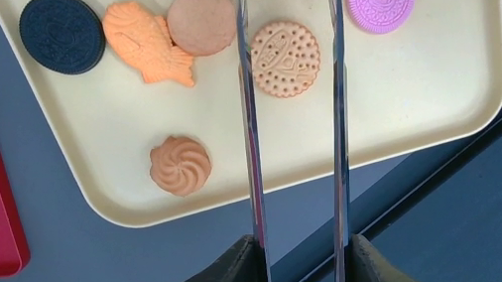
[request] How wide is the orange cookie at (286,50), for grasping purposes?
[reply] 4 centimeters
[request] Tell me the distance from the viewpoint to the tray at (429,79).
[reply] 28 centimeters
[request] How far off is the black cookie at (61,29) from whoever took this picture?
[reply] 23 centimeters
[request] What's the distance from my viewpoint to the orange cookie at (286,50)?
[reply] 25 centimeters
